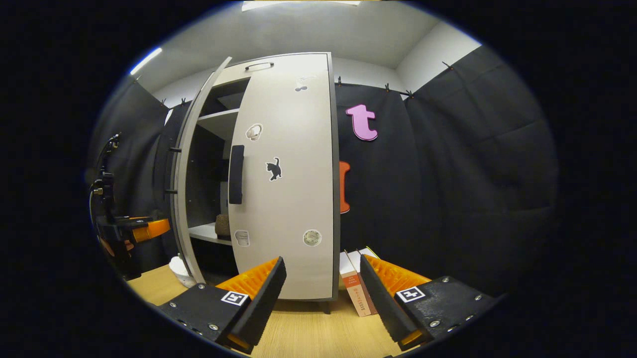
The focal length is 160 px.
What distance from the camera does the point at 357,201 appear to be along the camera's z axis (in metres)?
0.832

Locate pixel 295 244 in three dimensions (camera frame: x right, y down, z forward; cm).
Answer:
(-5.3, 15.9, 33.3)

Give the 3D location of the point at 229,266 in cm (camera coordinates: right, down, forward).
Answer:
(-36.3, 38.1, 47.8)

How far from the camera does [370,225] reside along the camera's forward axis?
2.644 feet

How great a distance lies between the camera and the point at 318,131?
36.7 centimetres

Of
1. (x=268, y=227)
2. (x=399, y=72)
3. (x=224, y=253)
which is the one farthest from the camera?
(x=399, y=72)

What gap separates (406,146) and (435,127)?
0.245 m

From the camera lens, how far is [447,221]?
60.0 cm

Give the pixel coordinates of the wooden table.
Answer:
[308,328]

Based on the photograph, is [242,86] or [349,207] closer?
[242,86]

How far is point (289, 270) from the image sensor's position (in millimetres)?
326

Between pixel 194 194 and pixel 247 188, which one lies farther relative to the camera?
pixel 194 194

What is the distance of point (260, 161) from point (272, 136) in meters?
0.072

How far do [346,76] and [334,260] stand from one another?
204.3cm

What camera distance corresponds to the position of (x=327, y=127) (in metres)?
0.372

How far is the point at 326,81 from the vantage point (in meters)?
0.396

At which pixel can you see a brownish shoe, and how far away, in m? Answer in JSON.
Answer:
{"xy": [223, 224], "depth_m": 0.386}

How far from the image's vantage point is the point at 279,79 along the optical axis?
15.05 inches

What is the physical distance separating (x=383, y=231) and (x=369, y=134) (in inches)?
25.12
